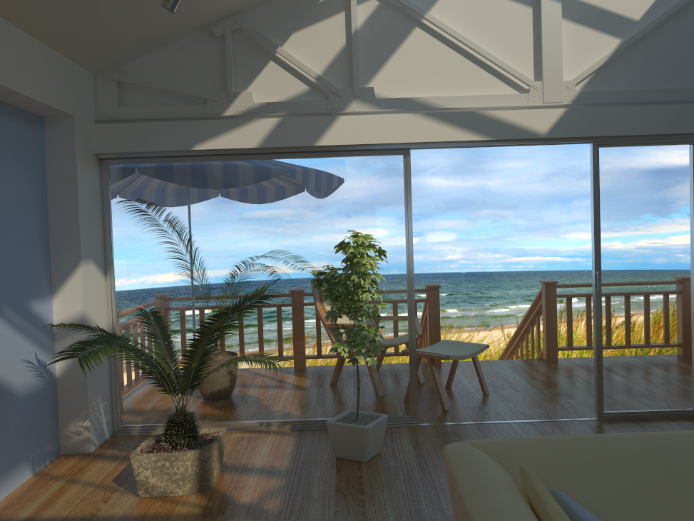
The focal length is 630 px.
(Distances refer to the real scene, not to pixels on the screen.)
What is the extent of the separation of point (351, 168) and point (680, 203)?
91.9 inches

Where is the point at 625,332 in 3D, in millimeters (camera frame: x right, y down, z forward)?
(1984, 510, 4505)

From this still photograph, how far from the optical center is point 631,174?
14.6ft

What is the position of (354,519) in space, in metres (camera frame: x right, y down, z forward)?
(0.03, 1.26, 3.08)

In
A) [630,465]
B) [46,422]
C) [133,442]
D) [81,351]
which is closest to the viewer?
[630,465]

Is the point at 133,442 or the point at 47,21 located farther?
the point at 133,442

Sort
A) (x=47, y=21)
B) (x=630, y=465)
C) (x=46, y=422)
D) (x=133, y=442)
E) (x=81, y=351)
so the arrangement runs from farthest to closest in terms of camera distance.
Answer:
1. (x=133, y=442)
2. (x=46, y=422)
3. (x=47, y=21)
4. (x=81, y=351)
5. (x=630, y=465)

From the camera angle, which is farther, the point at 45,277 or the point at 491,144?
the point at 491,144

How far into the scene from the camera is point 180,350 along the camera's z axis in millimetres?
4563

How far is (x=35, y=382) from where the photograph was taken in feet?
12.7

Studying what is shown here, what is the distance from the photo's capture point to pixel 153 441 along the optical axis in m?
3.67

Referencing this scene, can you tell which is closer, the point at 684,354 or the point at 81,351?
the point at 81,351

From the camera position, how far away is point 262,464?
385 centimetres

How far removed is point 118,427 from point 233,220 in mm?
1711

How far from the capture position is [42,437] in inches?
155

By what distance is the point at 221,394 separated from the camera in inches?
180

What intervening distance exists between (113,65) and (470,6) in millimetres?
2527

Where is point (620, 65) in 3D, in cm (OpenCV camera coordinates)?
(193, -138, 445)

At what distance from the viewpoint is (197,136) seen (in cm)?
437

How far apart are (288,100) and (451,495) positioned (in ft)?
10.2

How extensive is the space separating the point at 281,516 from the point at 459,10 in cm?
347

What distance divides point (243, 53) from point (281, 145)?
28.5 inches

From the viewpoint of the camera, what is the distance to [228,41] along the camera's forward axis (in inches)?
173
